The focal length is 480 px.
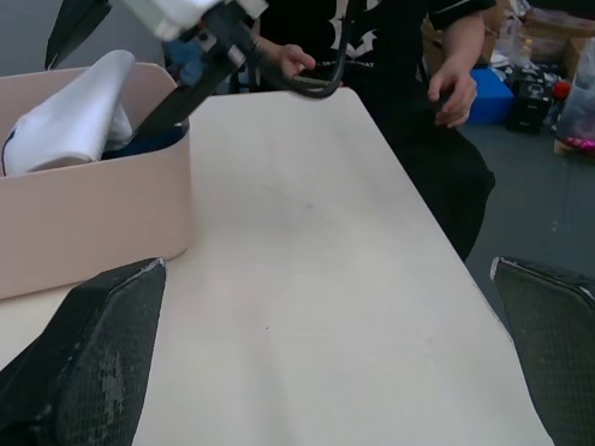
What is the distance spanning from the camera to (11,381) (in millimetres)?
57

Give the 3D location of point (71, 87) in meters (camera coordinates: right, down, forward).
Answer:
(-0.150, -0.090, 0.309)

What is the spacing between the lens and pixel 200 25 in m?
0.189

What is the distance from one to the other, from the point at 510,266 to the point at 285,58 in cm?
89.1

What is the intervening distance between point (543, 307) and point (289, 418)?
7.79 inches

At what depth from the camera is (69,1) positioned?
0.260 meters

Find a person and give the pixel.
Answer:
(384,11)

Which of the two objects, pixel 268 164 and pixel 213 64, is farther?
pixel 268 164

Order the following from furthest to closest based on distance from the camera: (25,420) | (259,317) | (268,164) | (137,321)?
(268,164) > (259,317) > (137,321) > (25,420)

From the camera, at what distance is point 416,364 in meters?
0.280

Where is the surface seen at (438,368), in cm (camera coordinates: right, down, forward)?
(8.2, 8.5, 27.8)

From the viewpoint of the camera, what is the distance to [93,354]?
0.063 m

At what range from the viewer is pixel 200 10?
177 millimetres

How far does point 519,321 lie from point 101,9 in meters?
0.266

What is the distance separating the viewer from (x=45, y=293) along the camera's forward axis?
31.4 centimetres

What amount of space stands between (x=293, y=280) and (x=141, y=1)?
0.683 ft

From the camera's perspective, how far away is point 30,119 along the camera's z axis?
303 mm

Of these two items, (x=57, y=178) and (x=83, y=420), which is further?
(x=57, y=178)
